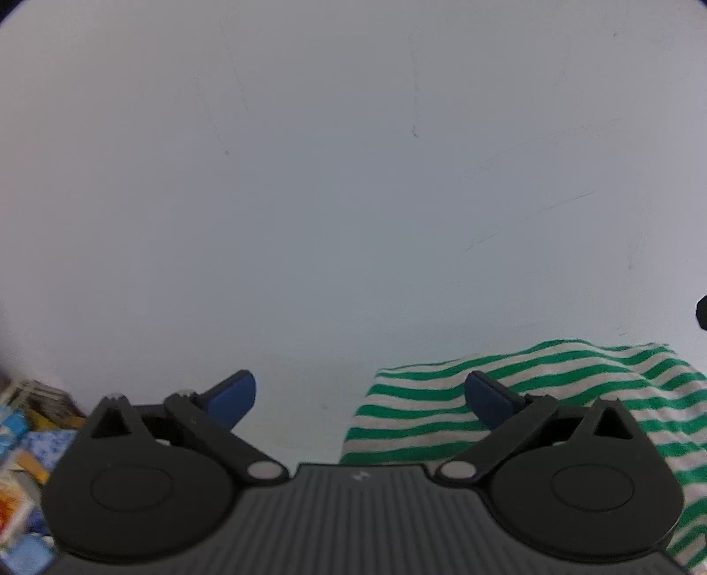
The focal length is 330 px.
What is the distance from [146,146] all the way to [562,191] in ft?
1.166

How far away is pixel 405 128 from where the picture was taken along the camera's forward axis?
21.2 centimetres

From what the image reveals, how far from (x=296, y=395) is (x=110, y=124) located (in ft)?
1.107

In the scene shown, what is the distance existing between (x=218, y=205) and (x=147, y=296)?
13.6cm

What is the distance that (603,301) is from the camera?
249 mm

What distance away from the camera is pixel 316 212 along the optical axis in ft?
0.792

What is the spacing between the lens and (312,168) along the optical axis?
0.749ft

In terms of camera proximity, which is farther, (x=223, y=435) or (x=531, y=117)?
(x=531, y=117)

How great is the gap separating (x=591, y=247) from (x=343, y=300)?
219mm

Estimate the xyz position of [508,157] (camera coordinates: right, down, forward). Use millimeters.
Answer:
(107, -101, 212)

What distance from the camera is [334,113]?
0.692 feet

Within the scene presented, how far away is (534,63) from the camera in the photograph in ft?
0.583

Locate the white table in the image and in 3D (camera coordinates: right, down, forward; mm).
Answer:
(336, 199), at (-21, -69, 236)

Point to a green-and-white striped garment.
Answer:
(575, 389)

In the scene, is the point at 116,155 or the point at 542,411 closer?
the point at 542,411

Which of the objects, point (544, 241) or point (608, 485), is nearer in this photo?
point (608, 485)

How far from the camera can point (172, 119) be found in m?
0.216

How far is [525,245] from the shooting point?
23.6 centimetres

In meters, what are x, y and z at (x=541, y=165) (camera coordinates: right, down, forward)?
(0.134, -0.097, 0.211)
